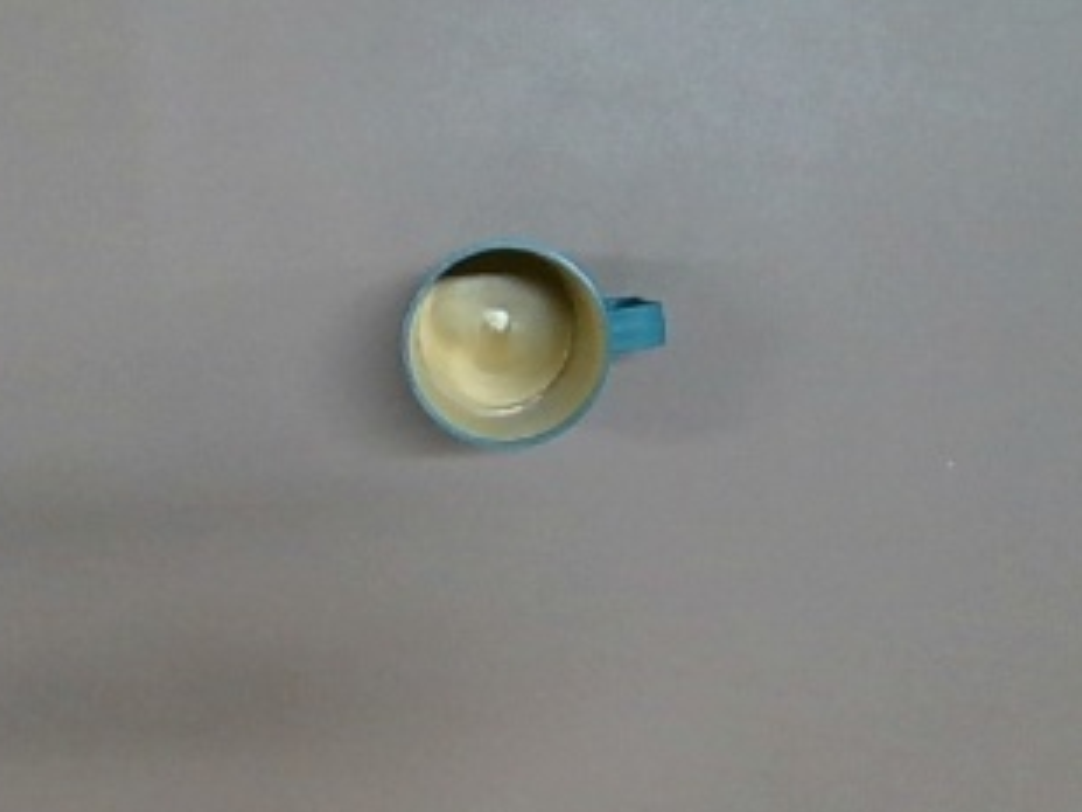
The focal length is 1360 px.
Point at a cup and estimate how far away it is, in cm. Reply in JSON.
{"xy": [516, 341], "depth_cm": 62.3}
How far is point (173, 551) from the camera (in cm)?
65.2
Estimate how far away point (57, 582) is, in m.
0.658
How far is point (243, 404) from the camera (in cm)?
63.7
